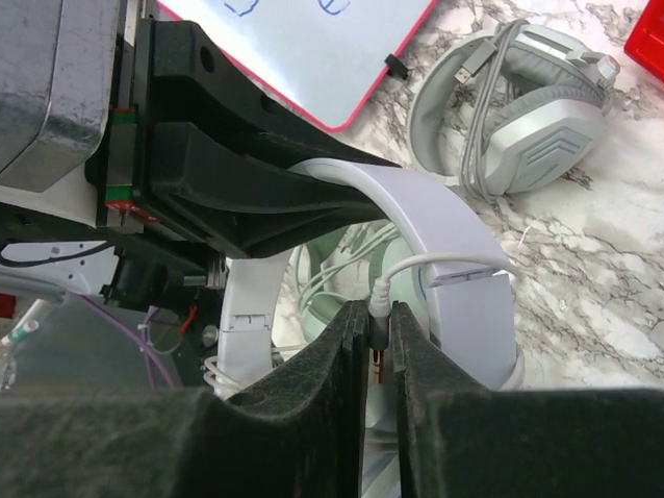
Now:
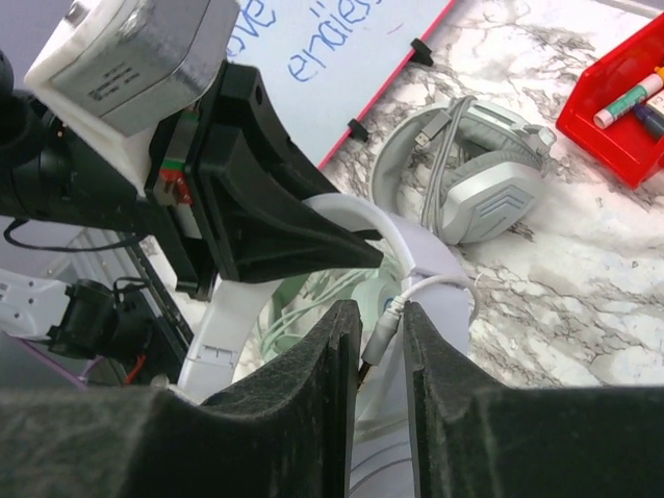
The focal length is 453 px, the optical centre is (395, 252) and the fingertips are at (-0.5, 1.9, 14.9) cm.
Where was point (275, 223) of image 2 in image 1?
[263, 211]
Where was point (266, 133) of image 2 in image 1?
[229, 105]
